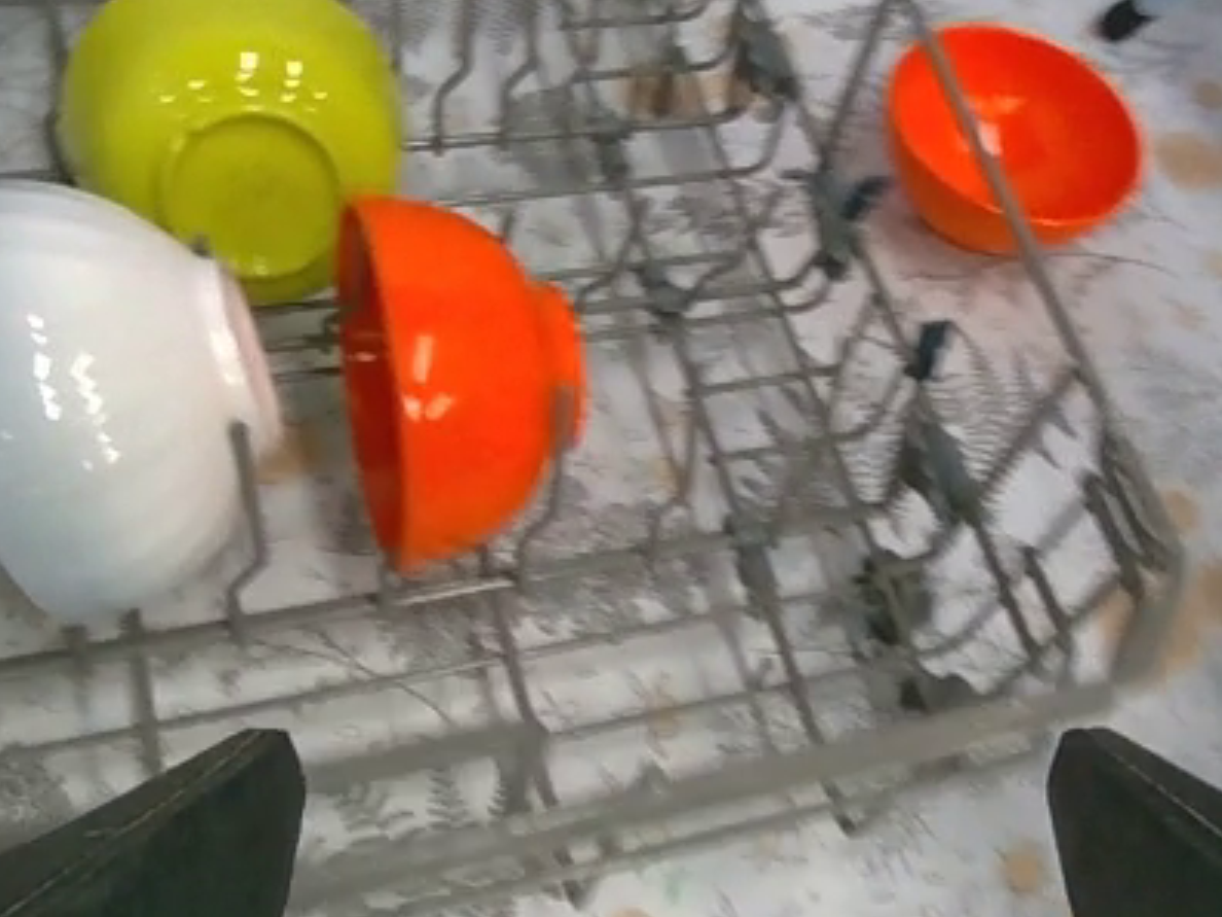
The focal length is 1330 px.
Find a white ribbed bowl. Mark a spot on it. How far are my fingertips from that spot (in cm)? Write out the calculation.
Where the fingertips would meet: pixel (684, 741), depth: about 14.9 cm
White ribbed bowl: pixel (94, 375), depth: about 30.9 cm
Forward = object depth - fingertip depth = 30.9 - 14.9 = 16.0 cm
Right of the fingertips: about -14.0 cm
Down from the fingertips: about -6.5 cm
Total distance = sqrt(forward^2 + right^2 + down^2) = sqrt(16.0^2 + (-14.0)^2 + (-6.5)^2) = 22.2 cm
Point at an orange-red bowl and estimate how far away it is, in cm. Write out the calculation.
Position in the image: (464, 365)
Opposite edges: (443, 210), (484, 538)
Size in the image = sqrt((484 - 443)^2 + (538 - 210)^2) = 331 px
Real size: about 9.2 cm
Depth = focal length * real size / size in the image = 1330 * 9.2 / 331 = 37.0 cm
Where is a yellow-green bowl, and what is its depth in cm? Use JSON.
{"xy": [229, 94], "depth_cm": 39.9}
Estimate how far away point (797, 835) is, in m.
0.444
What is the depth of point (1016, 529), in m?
0.522
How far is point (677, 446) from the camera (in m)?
0.508
